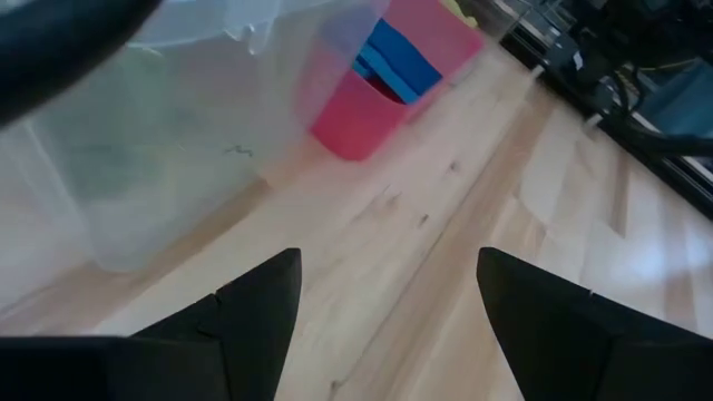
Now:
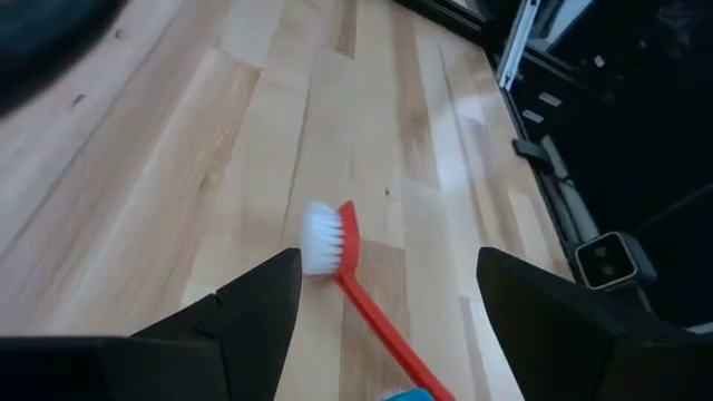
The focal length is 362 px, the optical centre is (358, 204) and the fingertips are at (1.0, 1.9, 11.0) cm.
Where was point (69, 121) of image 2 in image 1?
[419, 236]
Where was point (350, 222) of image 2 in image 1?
out of view
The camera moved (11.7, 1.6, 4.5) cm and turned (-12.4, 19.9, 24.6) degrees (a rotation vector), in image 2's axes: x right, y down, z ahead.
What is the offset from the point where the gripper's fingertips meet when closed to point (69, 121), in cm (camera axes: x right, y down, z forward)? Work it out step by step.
Same point in image 1: (419, 236)
Lens distortion: small
Corrected for the turn = (419, 236) rotated by (12.4, -19.9, -24.6) degrees = (286, 157)
Parallax in x = 286 - 69 = 217 px
Pixels from centre = 286 - 358 = -72 px
Depth = (focal length * move right - pixels from centre * move ahead) / parallax = (362 * 11.7 - (-72) * 4.5) / 217 = (4235.4 - (-324)) / 217 = 4559.4 / 217 = 21.0 cm
Right of the camera ≈ -17.0 cm
Down from the camera ≈ -4.8 cm
From the fingertips = (right, down, depth) - fingertips = (-17.0, -4.8, 21.0) - (1.0, 1.9, 11.0) = (-18.0, -6.7, 10.0) cm
Would the fingertips close on that exact spot? no
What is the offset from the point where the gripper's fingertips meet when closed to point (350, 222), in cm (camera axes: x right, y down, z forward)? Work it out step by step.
Same point in image 1: out of view, so can't triangulate
Estimated depth ≈ 20.7 cm
Right of the camera = (x - centre x) * depth / focal length = (350 - 358) * 20.7 / 362 = -0.5 cm
Down from the camera = (y - centre y) * depth / focal length = (222 - 204) * 20.7 / 362 = 1.0 cm
From the fingertips = (right, down, depth) - fingertips = (-0.5, 1.0, 20.7) - (1.0, 1.9, 11.0) = (-1.5, -0.9, 9.7) cm
Would the fingertips close on that exact spot? no
